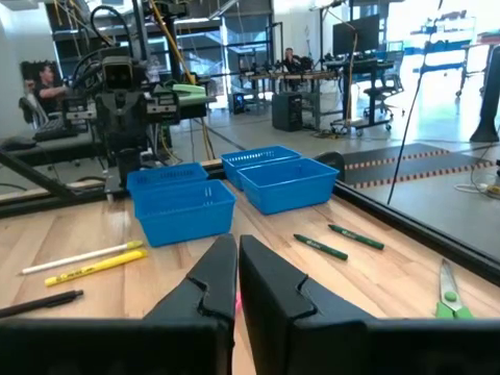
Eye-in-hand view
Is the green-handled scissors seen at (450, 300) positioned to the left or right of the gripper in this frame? From what I can see, right.
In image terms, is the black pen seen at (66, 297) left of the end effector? yes
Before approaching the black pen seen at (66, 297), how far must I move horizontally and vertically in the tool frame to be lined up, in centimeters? Aligning the claw with the black pen seen at (66, 297) in the end effector's frame takes 18.1cm to the left and 20.6cm down.
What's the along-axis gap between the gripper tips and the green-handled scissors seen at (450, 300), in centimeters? I'd say 17.9cm.
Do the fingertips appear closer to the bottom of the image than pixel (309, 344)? No.
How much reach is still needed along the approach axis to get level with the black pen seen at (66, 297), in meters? Roughly 0.237m.
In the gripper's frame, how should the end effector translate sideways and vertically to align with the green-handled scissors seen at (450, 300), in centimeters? The gripper should go 23.1cm to the right and 16.4cm down.
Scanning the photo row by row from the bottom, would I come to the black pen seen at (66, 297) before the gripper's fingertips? Yes.
